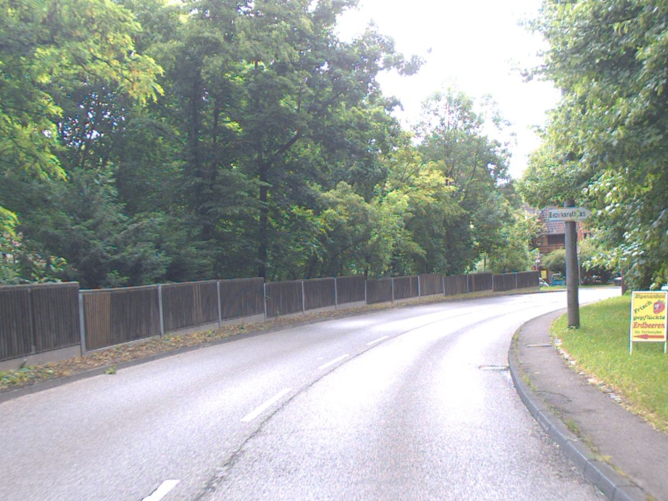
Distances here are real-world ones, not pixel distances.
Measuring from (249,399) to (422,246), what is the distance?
3839 cm

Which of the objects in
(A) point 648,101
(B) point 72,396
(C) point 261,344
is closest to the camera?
(A) point 648,101

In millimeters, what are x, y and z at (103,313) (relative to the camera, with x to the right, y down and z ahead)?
(-4050, 1068, 16928)

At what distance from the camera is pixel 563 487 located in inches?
284

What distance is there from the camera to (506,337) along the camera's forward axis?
84.1 feet

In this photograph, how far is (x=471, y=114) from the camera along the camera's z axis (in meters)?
54.6

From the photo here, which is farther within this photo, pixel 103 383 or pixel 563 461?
pixel 103 383

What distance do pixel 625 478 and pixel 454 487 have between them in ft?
4.15

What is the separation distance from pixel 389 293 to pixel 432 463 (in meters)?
34.3

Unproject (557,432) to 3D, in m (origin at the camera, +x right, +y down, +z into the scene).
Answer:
(2.26, 1.75, 9.57)

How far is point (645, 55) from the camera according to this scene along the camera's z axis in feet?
31.2

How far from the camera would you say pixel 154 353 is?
58.5 feet

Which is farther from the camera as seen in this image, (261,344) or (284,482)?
(261,344)

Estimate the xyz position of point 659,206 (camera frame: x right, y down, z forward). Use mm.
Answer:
(3799, -493, 11083)

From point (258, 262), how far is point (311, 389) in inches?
631

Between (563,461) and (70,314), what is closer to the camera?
(563,461)

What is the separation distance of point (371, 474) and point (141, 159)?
83.8ft

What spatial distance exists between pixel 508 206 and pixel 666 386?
47.0m

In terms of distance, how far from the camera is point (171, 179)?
30.7 metres

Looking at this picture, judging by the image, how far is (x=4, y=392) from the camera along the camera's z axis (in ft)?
39.8

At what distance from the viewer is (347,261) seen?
4217cm

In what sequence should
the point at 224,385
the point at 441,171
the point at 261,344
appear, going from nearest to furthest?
1. the point at 224,385
2. the point at 261,344
3. the point at 441,171

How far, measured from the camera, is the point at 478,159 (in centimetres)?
5547
